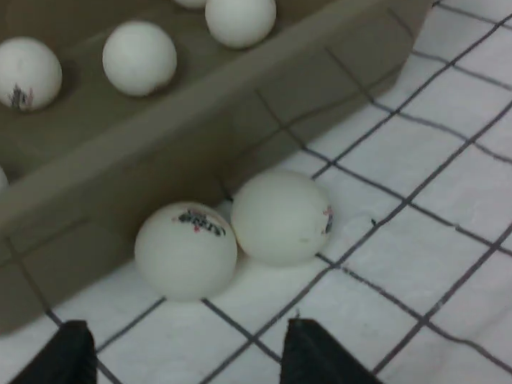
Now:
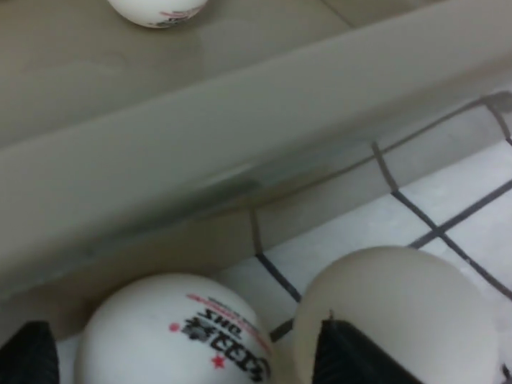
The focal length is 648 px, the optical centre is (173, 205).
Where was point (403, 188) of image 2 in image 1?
[308, 145]
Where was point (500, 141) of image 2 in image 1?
[367, 104]
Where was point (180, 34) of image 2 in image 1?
[164, 95]
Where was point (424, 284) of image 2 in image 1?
[296, 178]
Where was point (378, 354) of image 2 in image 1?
on the gripper
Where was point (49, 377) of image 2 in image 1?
on the gripper
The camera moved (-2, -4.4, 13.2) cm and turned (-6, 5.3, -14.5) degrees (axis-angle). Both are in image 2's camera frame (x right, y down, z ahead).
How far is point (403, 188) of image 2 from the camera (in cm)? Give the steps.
In image 1: (308, 145)
Lens distortion: small
With the camera's turn undone = (308, 145) rotated by (6, -5.3, 14.5) degrees = (267, 106)
Shift in x = 267 - 403 = -136 px
Pixels from centre = 267 - 173 = 94 px
Depth = (focal length * move right - pixels from centre * move ahead) / shift = (648 * (-2) - 94 * 13.2) / (-136) = (-1296 - 1240.8) / (-136) = -2536.8 / (-136) = 18.7 cm
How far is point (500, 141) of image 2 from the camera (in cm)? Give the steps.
In image 1: (367, 104)
Lens distortion: small
With the camera's turn undone = (367, 104) rotated by (6, -5.3, 14.5) degrees = (334, 82)
Shift in x = 334 - 500 = -166 px
Pixels from centre = 334 - 173 = 161 px
Depth = (focal length * move right - pixels from centre * move ahead) / shift = (648 * (-2) - 161 * 13.2) / (-166) = (-1296 - 2125.2) / (-166) = -3421.2 / (-166) = 20.6 cm
